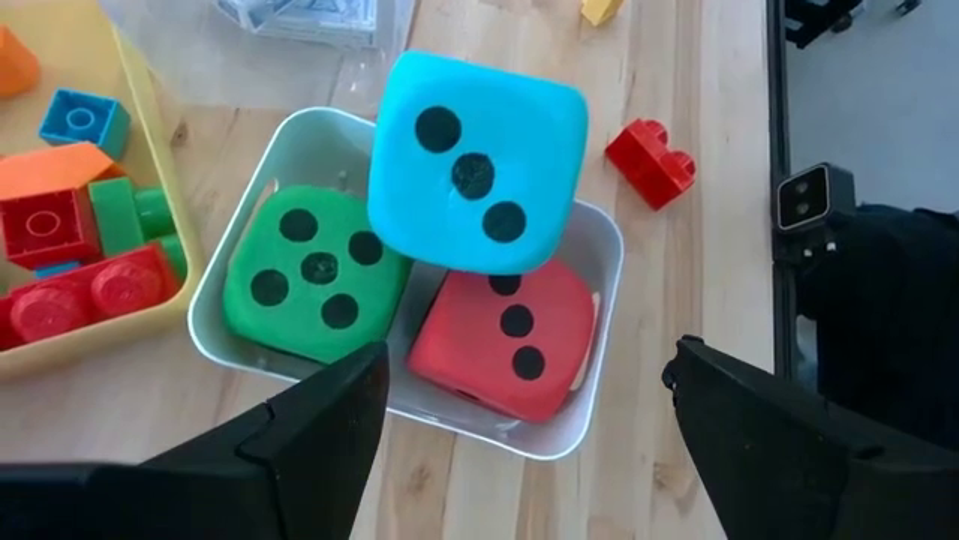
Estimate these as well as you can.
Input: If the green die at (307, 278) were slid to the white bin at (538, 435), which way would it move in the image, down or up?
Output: down
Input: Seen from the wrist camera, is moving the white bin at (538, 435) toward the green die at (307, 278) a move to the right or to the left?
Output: left
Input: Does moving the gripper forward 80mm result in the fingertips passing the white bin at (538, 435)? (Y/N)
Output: N
